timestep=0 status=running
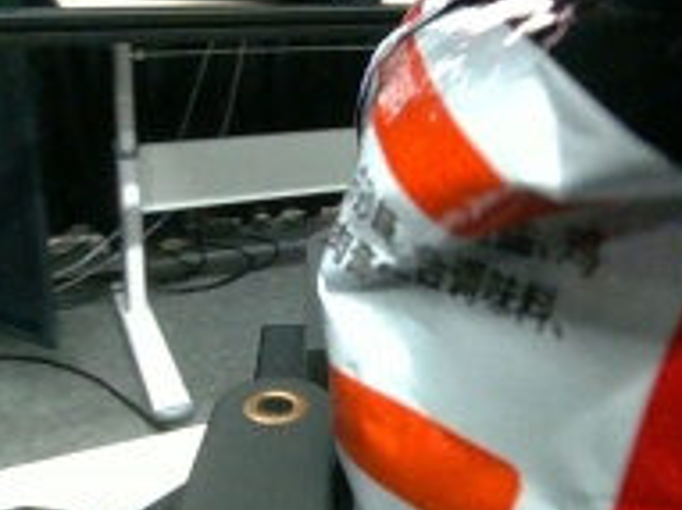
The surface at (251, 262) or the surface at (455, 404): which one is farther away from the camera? surface at (251, 262)
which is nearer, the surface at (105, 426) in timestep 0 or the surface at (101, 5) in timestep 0 surface at (101, 5) in timestep 0
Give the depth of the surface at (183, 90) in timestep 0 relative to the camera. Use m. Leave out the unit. 1.73
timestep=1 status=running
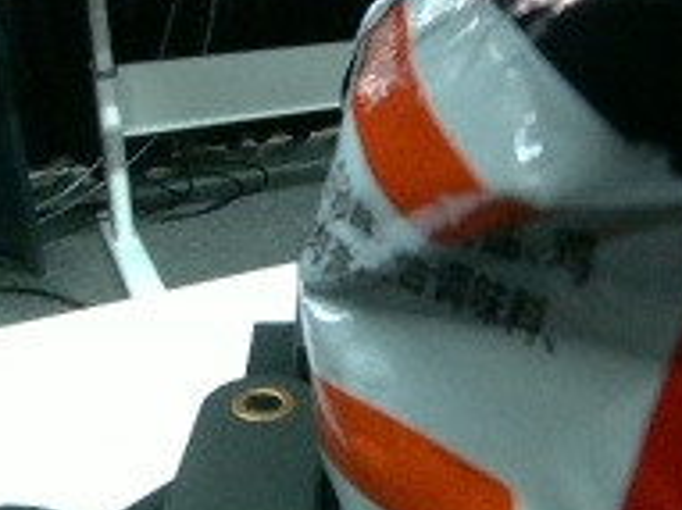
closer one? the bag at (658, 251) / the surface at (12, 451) bag at (658, 251)
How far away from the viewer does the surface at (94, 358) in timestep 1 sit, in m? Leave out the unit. 0.34
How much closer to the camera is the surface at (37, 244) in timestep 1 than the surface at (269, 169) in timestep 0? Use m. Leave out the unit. 0.36
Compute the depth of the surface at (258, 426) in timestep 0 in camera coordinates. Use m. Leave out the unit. 0.08
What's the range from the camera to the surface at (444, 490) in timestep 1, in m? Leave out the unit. 0.06
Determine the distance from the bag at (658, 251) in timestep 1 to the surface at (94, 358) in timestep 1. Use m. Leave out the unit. 0.32
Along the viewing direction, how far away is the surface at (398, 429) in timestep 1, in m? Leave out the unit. 0.06
